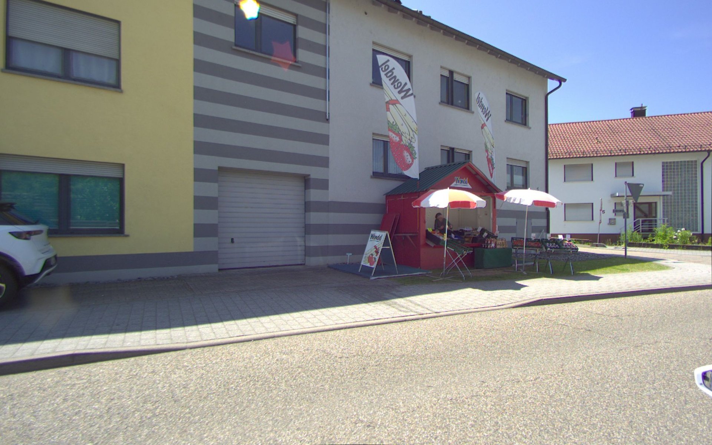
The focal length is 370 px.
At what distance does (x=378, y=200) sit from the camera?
11.5 metres

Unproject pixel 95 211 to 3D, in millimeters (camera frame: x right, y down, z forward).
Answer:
(-5463, -280, 7579)

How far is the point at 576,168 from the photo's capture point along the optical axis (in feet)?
87.1

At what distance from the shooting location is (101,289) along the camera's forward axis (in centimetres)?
650

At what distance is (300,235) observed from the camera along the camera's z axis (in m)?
10.4

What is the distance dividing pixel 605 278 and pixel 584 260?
3.51 metres

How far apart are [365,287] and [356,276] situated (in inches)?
43.4

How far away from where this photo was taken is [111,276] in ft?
24.6

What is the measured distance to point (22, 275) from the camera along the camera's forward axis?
205 inches

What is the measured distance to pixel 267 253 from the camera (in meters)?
9.81

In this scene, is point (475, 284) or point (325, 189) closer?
point (475, 284)

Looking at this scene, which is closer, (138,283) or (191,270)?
(138,283)

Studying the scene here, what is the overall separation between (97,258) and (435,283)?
6.99 meters

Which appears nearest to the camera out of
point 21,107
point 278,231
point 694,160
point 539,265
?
point 21,107

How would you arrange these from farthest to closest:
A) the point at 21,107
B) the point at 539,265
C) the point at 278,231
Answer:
the point at 539,265
the point at 278,231
the point at 21,107

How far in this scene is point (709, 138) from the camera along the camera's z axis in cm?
2428

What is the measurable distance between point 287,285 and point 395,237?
4097 mm

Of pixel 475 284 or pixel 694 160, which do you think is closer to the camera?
pixel 475 284

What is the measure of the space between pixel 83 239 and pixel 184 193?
207 centimetres

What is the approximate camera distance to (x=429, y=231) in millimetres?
10305

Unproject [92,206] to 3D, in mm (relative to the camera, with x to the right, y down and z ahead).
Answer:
(-5521, -369, 7578)

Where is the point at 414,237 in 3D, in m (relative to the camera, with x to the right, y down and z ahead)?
(1.52, 0.33, 9.94)

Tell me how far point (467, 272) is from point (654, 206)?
23607mm
